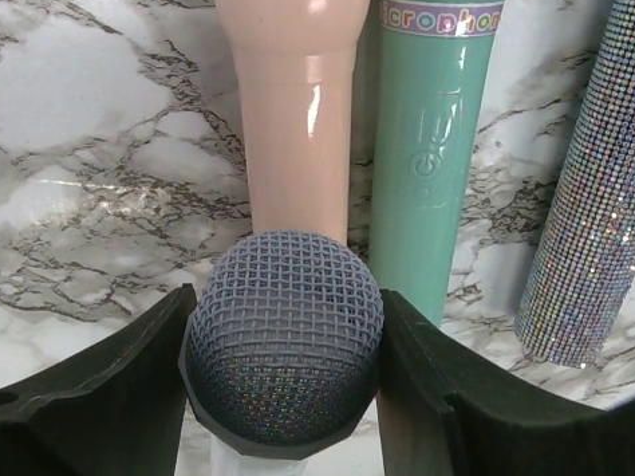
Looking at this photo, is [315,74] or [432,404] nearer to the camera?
[432,404]

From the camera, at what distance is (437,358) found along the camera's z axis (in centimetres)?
9.3

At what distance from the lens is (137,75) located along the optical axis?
17.1 cm

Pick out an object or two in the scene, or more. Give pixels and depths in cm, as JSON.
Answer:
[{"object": "microphone", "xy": [281, 323], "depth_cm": 11.6}]

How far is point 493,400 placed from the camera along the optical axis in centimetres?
7.3

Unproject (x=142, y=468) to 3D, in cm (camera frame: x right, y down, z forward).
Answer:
(-3.3, 4.3, 9.8)

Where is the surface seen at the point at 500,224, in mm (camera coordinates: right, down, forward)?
(80, -6, 231)

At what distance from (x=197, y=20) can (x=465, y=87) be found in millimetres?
87

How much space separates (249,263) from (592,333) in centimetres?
17.1

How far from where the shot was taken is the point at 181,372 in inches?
4.94

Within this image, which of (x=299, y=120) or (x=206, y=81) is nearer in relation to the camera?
(x=299, y=120)

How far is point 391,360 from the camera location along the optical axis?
0.378 ft

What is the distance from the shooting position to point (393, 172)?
6.88 inches

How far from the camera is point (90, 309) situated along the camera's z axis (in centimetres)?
20.9

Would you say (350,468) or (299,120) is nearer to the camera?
(299,120)

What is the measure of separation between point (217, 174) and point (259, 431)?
104 millimetres

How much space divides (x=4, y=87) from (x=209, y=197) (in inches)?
2.96

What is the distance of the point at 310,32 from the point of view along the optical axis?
0.134 m
